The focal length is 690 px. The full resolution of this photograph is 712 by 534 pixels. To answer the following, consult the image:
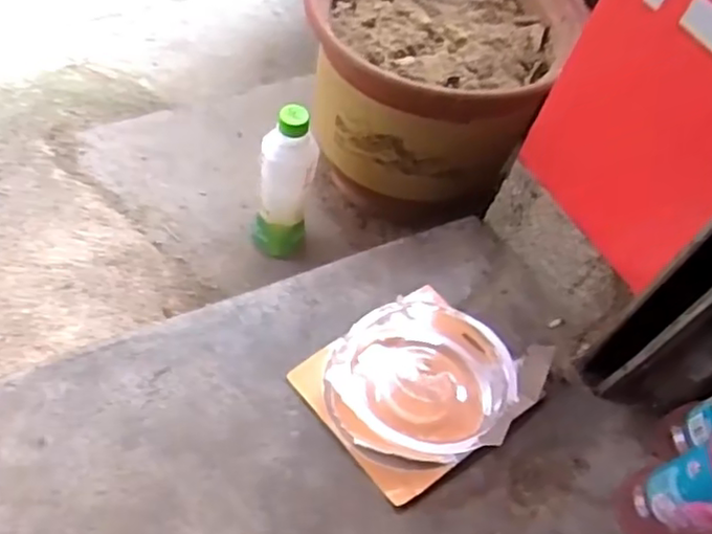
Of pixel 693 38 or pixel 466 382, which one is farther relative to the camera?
pixel 466 382

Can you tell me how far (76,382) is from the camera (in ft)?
1.93

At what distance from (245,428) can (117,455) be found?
114 millimetres

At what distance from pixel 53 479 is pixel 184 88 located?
850 mm

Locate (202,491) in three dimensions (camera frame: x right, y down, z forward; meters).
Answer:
(-0.129, 0.189, 0.554)

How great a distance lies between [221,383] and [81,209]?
1.028ft

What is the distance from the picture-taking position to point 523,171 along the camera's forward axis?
732 mm

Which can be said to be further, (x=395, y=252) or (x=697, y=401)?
(x=395, y=252)

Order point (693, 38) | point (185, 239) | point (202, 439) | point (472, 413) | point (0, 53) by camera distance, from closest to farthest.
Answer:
point (693, 38) < point (202, 439) < point (472, 413) < point (185, 239) < point (0, 53)

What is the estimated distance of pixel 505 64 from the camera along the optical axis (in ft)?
2.61

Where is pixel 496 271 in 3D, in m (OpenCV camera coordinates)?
(0.143, 0.008, 0.758)

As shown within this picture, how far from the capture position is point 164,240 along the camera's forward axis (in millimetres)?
837

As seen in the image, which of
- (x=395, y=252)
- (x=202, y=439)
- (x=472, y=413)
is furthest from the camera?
(x=395, y=252)

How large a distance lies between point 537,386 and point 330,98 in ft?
1.27

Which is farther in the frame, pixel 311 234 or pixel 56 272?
pixel 311 234

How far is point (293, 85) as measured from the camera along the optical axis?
104.8cm

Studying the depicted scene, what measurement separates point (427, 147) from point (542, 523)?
1.264ft

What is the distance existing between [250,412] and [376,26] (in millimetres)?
442

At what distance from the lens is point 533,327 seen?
732 millimetres

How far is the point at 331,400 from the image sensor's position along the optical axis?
61.5 centimetres

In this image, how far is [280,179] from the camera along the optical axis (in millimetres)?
748

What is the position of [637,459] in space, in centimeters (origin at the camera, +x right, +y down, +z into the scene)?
(25.0, 17.6, 65.4)

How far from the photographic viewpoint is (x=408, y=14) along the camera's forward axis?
81.7 centimetres
